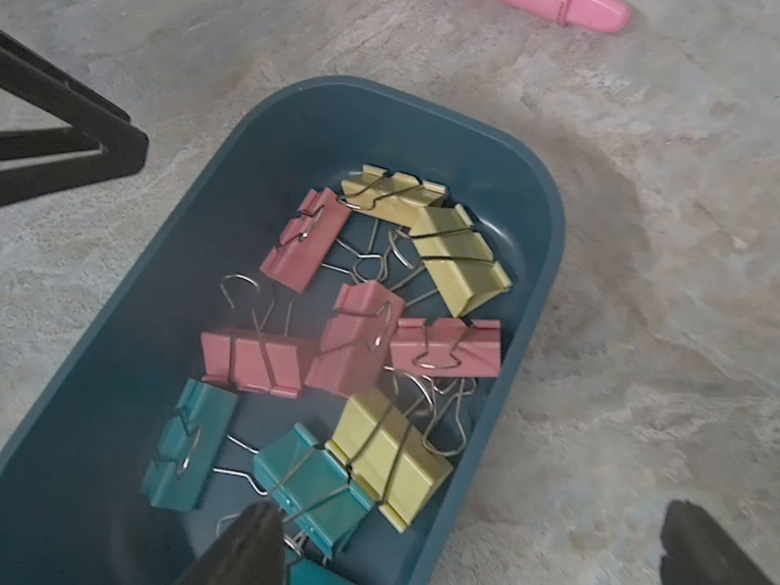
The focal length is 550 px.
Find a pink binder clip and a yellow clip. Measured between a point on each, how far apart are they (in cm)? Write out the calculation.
Pink binder clip: pixel (442, 346), depth ≈ 25.3 cm
Yellow clip: pixel (372, 424), depth ≈ 23.8 cm
Offset in the image plane ≈ 4.1 cm
Depth offset = 25.3 - 23.8 = 1.5 cm
Total distance = √(offset in the image plane² + depth offset²) = √(4.1² + 1.5²) = 4.4 cm
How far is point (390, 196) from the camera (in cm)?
28.6
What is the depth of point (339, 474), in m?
0.245
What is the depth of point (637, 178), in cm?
30.6
